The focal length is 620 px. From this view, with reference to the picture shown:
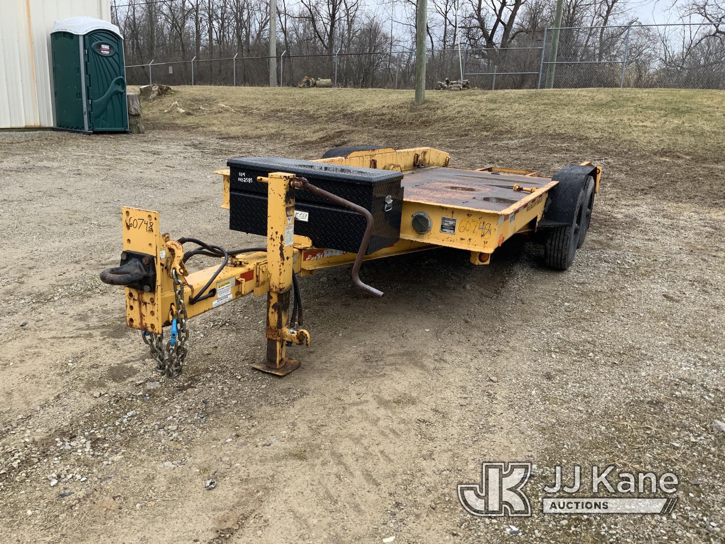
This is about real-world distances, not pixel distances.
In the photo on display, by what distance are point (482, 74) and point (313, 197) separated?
73.7ft

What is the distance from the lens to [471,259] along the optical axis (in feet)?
14.0

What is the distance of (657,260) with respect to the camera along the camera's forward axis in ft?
21.8

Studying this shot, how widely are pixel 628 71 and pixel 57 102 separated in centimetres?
1753

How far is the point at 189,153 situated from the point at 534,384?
1138cm

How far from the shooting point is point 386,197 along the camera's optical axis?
384 centimetres

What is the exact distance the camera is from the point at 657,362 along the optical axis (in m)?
4.20

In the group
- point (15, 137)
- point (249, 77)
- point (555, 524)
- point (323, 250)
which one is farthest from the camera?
point (249, 77)

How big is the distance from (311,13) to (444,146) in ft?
98.9

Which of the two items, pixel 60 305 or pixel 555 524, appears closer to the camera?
pixel 555 524

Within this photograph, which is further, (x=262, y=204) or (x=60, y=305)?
(x=60, y=305)

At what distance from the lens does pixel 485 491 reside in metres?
2.80

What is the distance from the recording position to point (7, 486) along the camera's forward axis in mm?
2672

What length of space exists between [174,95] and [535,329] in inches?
803

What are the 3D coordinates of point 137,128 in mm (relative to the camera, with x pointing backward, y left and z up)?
(-15812, 5781, 3676)

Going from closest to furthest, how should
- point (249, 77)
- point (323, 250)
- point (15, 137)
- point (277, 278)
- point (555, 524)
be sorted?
point (555, 524) → point (277, 278) → point (323, 250) → point (15, 137) → point (249, 77)

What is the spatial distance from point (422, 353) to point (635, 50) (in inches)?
802

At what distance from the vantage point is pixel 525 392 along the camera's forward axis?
12.2ft

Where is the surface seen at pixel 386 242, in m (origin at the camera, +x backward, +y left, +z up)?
(-4.08, -0.16, 0.20)

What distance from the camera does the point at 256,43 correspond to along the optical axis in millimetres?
42938

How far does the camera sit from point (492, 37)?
36.8 meters

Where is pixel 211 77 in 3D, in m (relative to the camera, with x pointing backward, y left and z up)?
(-34.94, 8.59, 11.04)
